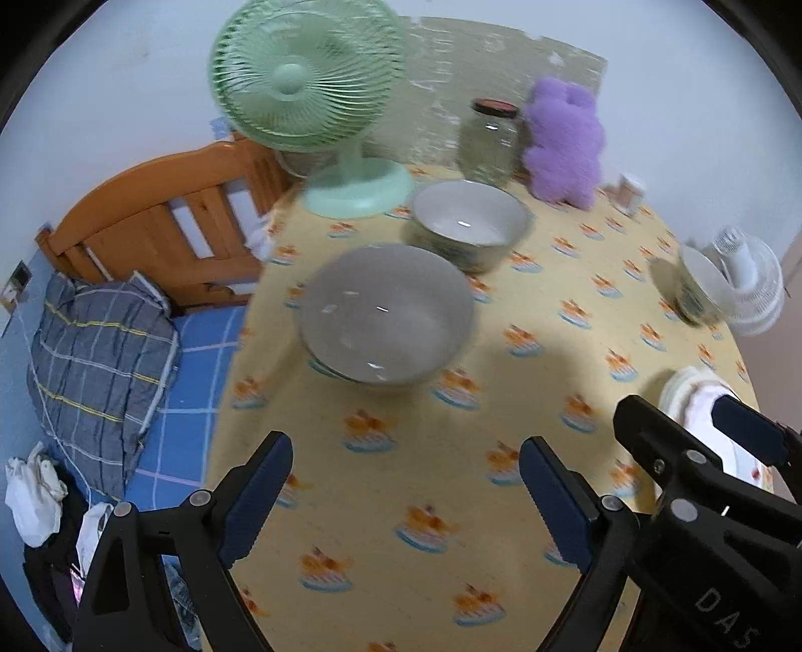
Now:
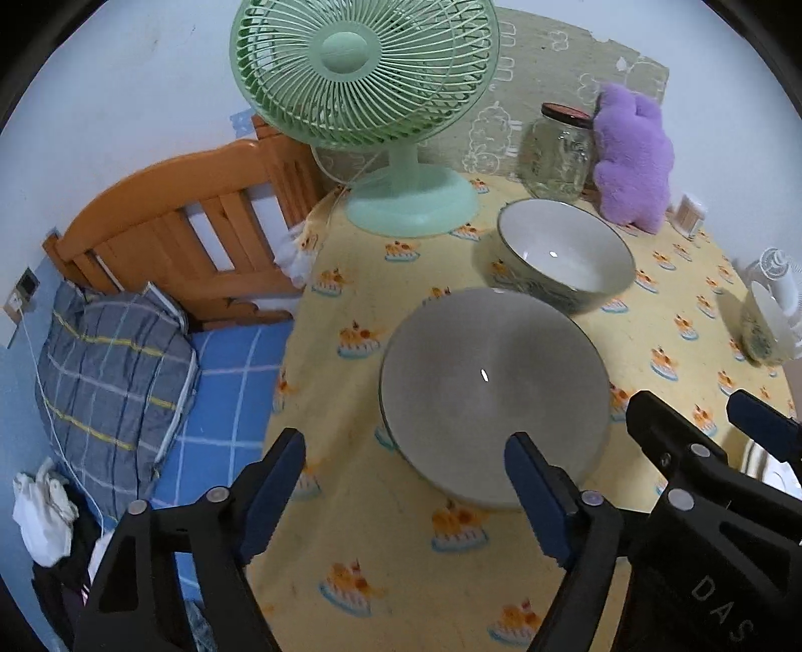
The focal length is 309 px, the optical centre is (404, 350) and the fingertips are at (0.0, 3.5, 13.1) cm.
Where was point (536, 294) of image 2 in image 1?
[434, 250]
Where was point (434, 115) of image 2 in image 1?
[362, 120]
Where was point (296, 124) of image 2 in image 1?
[257, 132]
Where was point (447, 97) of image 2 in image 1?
[372, 105]
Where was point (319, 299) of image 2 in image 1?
[275, 269]
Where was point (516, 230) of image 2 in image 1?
[427, 205]
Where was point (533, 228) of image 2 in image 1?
[445, 203]
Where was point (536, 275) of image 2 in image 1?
[435, 236]
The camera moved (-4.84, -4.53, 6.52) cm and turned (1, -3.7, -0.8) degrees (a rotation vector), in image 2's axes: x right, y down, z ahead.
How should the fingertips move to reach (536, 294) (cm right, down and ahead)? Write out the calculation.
Match in image 1: (434, 250)
Lens distortion: too large to triangulate
Depth: about 21.7 cm
Right of the camera: about 10.1 cm
Down from the camera: about -4.3 cm
From the fingertips = (right, down, depth) - fingertips = (10.1, -4.3, 21.7) - (0.0, 3.5, 13.1) = (10.1, -7.8, 8.6) cm
If I closed now, would that point be between the fingertips? no
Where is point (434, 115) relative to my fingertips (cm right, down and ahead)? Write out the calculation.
Match in image 1: (362, 120)
Lens distortion: too large to triangulate
Depth: about 19.6 cm
Right of the camera: about 2.5 cm
Down from the camera: about -19.0 cm
From the fingertips = (right, down, depth) - fingertips = (2.5, -19.0, 19.6) - (0.0, 3.5, 13.1) = (2.5, -22.5, 6.5) cm
If I closed now, would that point be between the fingertips? no
